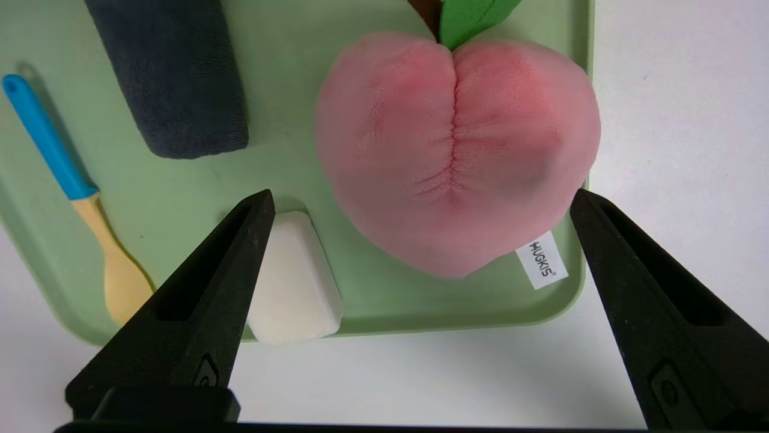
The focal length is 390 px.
<question>Would you mind estimating how wide the pink plush peach is (inches)?</question>
<answer>Approximately 4.5in.</answer>
<question>How far does the camera sit from the white block (inches)?</question>
<answer>Approximately 9.8in.</answer>
<question>Estimate the real-world distance between the bare green tray located at (166,197) and the white block located at (295,313). Report lengths in inches.</question>
<answer>4.6in</answer>
